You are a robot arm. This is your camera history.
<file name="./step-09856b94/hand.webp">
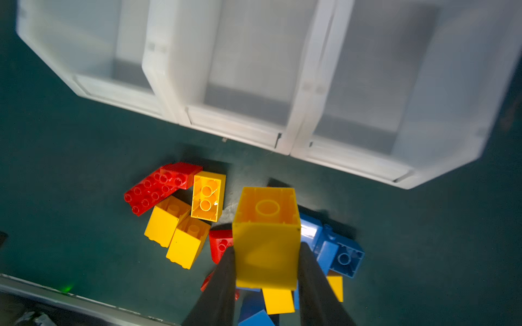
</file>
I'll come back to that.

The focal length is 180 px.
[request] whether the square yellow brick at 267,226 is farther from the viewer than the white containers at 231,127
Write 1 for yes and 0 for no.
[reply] 0
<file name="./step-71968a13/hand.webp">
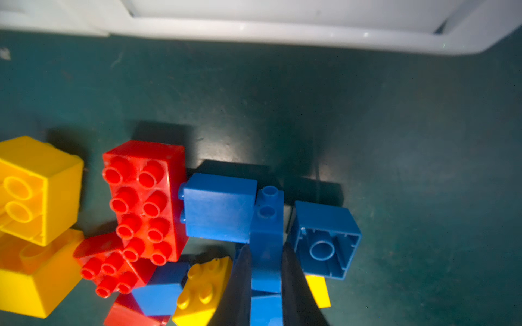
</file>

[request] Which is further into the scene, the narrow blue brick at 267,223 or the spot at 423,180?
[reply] the spot at 423,180
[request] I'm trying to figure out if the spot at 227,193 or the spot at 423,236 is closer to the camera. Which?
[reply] the spot at 227,193
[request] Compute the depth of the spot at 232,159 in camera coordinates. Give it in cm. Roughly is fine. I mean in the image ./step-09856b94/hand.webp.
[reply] 23 centimeters
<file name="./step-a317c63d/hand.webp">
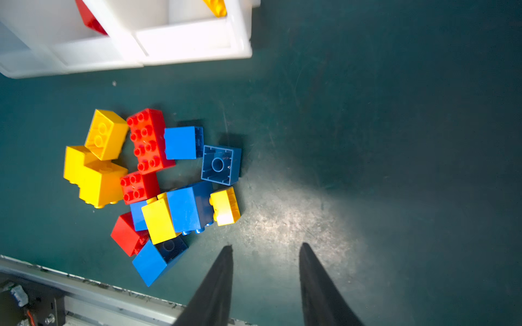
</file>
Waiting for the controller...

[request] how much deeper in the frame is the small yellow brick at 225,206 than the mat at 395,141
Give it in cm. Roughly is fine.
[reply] 3 centimeters
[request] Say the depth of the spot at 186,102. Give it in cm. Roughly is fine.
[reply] 21 centimeters
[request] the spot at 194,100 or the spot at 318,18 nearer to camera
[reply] the spot at 318,18
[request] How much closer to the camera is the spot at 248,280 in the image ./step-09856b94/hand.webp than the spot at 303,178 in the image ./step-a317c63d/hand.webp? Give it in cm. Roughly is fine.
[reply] 8 centimeters
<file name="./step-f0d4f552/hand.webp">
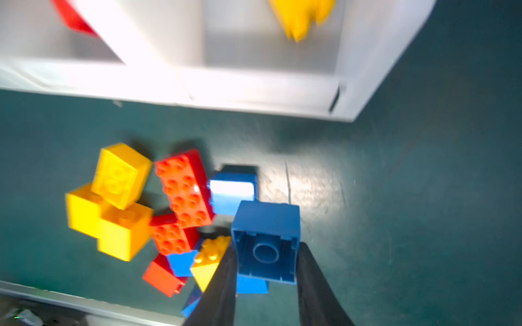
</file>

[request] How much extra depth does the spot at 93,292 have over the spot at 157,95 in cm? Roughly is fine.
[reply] 13 centimeters
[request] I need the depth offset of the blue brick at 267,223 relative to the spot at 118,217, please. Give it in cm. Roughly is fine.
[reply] -9 centimeters
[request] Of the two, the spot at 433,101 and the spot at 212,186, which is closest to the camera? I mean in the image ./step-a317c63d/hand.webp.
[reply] the spot at 433,101
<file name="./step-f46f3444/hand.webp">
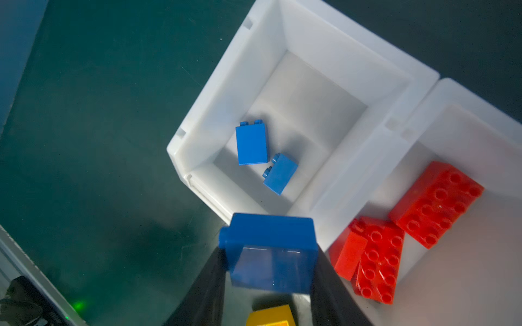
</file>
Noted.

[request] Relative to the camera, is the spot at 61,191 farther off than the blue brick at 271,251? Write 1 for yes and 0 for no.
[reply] 1
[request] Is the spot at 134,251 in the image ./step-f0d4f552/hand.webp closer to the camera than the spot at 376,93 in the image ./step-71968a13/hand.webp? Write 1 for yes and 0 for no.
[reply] 0
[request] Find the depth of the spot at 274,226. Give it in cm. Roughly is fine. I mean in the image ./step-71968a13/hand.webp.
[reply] 9 centimeters
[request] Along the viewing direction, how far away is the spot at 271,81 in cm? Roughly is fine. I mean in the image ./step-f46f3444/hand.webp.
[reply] 20 centimeters
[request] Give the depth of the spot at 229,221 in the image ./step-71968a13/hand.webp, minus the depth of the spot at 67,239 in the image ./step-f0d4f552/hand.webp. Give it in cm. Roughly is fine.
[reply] -13 centimeters
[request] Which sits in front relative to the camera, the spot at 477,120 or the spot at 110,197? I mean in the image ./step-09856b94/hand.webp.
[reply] the spot at 477,120
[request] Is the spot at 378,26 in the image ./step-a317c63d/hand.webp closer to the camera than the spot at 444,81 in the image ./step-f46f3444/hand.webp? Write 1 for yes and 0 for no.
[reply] 0
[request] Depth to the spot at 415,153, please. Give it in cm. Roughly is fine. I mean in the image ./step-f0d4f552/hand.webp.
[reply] 14 centimeters
